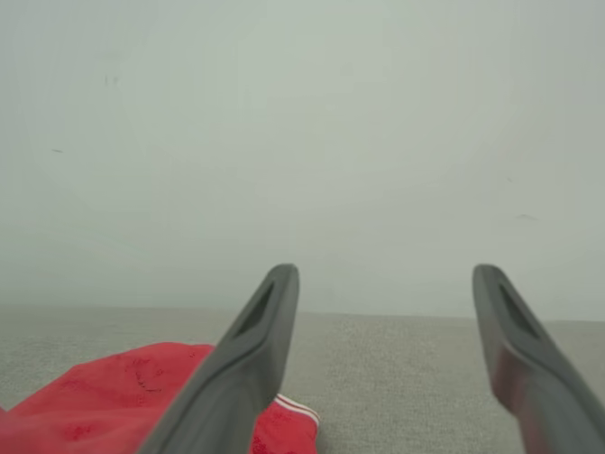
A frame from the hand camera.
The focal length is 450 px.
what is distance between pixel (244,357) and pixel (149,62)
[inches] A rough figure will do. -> 24 inches
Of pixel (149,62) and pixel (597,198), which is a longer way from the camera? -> pixel (149,62)
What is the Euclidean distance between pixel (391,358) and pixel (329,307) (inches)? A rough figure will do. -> 11 inches
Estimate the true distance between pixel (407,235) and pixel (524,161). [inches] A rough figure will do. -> 7 inches
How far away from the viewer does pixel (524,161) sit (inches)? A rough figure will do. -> 20 inches
